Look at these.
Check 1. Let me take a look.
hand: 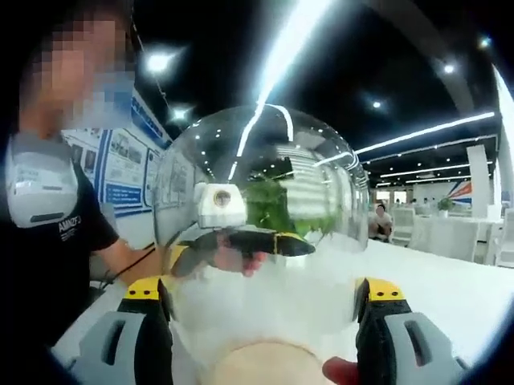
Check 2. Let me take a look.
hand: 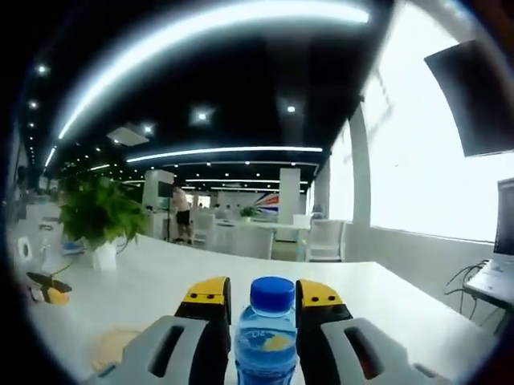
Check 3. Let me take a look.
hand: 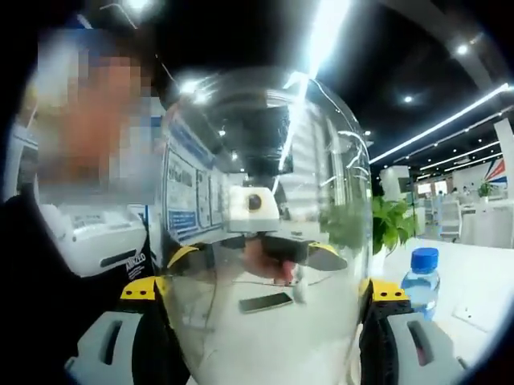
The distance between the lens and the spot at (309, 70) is 5.7 ft.
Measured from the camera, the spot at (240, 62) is 5.5 ft away.
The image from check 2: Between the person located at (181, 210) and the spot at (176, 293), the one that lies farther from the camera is the person located at (181, 210).
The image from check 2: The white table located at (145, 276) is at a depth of 1.5 ft.
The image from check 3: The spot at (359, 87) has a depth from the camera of 6.4 ft.
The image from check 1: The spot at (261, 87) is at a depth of 7.7 ft.
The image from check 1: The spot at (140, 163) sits 7.5 ft from the camera.
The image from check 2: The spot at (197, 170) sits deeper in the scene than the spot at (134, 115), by 8.5 ft.
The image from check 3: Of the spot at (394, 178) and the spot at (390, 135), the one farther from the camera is the spot at (394, 178).
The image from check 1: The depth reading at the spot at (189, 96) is 8.4 ft.
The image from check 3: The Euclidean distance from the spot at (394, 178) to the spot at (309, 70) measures 13.3 ft.
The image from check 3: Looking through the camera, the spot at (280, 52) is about 5.0 ft away.
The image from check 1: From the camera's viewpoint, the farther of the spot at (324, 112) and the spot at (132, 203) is the spot at (324, 112).
